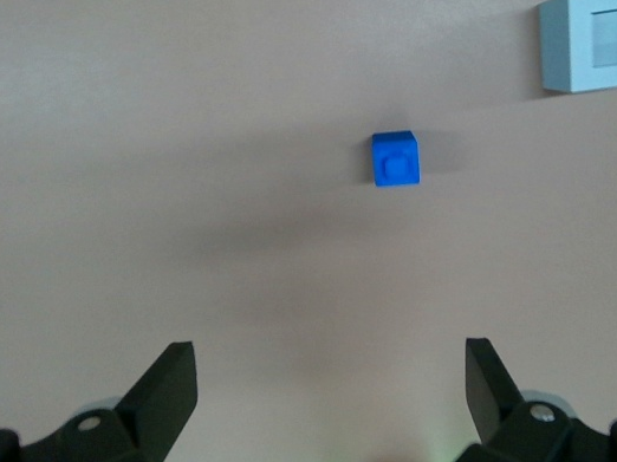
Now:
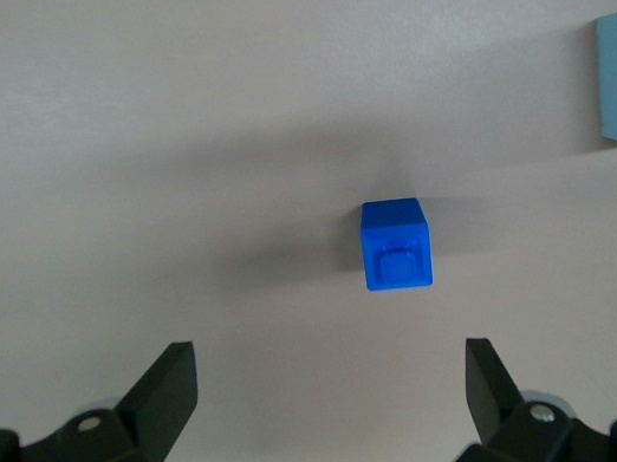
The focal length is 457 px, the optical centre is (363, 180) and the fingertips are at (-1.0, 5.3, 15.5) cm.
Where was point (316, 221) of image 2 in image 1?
[338, 148]
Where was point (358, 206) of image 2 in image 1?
[369, 136]
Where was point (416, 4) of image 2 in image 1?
out of view
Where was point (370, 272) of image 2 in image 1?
[378, 172]
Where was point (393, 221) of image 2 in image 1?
[393, 138]
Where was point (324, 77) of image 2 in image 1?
[347, 42]
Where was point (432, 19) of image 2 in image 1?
[424, 2]
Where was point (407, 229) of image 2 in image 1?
[403, 143]
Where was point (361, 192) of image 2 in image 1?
[371, 125]
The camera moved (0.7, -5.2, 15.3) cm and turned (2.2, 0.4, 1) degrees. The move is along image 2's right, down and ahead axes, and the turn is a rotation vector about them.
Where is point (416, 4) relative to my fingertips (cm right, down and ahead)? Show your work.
In image 1: out of view, so can't triangulate
Estimated depth ≈ 33.5 cm
Right of the camera = (x - centre x) × depth / focal length = (416 - 363) × 33.5 / 457 = 3.9 cm
Down from the camera = (y - centre y) × depth / focal length = (4 - 180) × 33.5 / 457 = -12.9 cm
From the fingertips = (right, down, depth) - fingertips = (3.9, -12.9, 33.5) - (-1.0, 5.3, 15.5) = (4.9, -18.2, 18.0) cm
Between the fingers? no
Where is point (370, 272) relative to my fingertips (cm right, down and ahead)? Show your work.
In image 1: (378, 172)
Lens distortion: small
Corrected for the turn = (378, 172) rotated by (-2.2, -0.4, -1) degrees = (375, 189)
Shift in y = 189 - 272 = -83 px
Pixels from centre = 189 - 180 = 9 px
Depth = (focal length × move down - pixels from centre × move ahead) / shift = (457 × (-5.2) - 9 × 15.3) / (-83) = (-2376.4 - 137.7) / (-83) = -2514.1 / (-83) = 30.3 cm
Right of the camera = (x - centre x) × depth / focal length = (370 - 363) × 30.3 / 457 = 0.5 cm
Down from the camera = (y - centre y) × depth / focal length = (272 - 180) × 30.3 / 457 = 6.1 cm
From the fingertips = (right, down, depth) - fingertips = (0.5, 6.1, 30.3) - (-1.0, 5.3, 15.5) = (1.5, 0.8, 14.8) cm
Between the fingers? no
